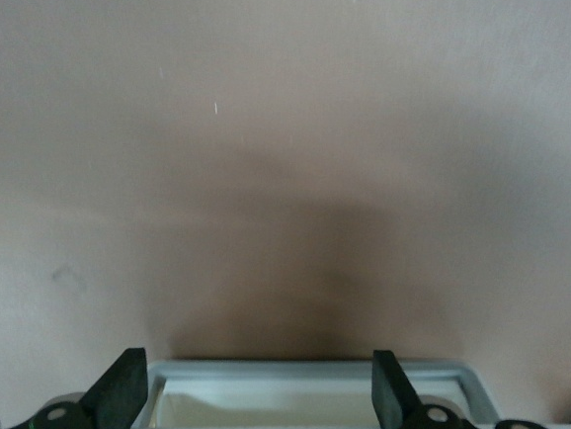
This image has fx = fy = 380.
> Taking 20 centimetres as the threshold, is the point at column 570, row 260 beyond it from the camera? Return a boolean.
true
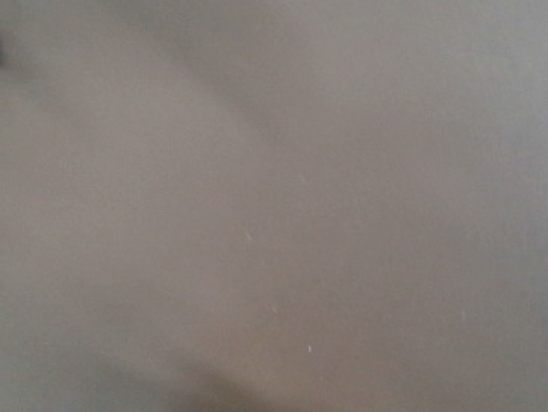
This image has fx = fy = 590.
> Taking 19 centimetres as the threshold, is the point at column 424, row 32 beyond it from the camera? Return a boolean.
true
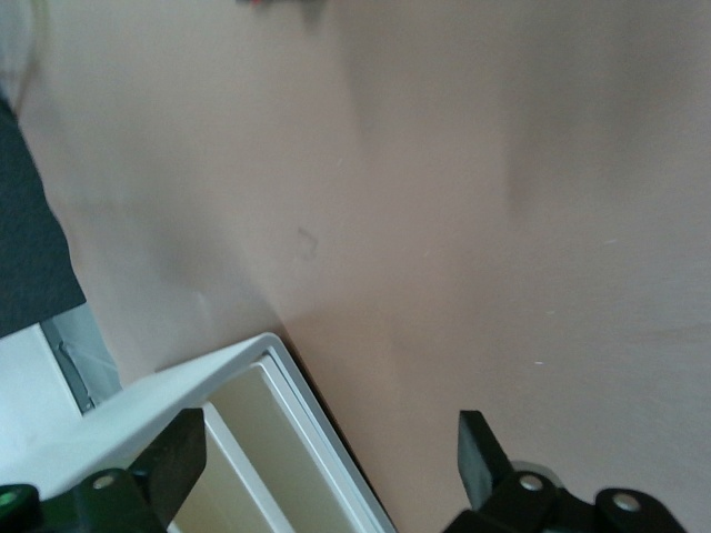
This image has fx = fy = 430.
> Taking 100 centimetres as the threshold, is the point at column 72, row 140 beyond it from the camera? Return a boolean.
false
